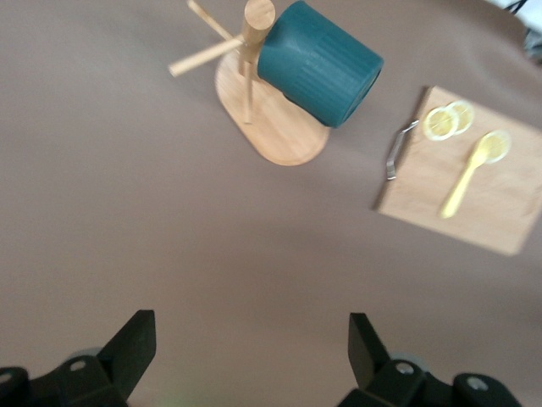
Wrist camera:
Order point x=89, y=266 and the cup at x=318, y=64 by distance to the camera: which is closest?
The cup at x=318, y=64.
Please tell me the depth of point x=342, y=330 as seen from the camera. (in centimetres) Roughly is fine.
Approximately 69 cm.
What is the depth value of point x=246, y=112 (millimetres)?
Approximately 406 mm.
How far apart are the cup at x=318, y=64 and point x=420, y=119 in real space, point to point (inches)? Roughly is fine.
Approximately 14 in.
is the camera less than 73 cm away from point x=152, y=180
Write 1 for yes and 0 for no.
1
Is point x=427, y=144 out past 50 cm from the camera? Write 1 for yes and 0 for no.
1
